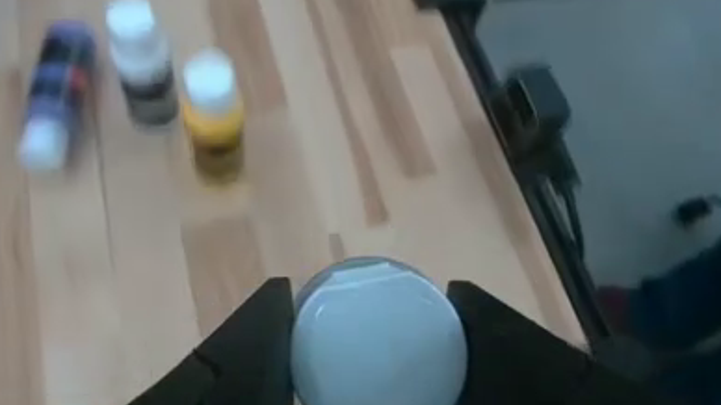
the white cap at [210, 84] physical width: 26 millimetres
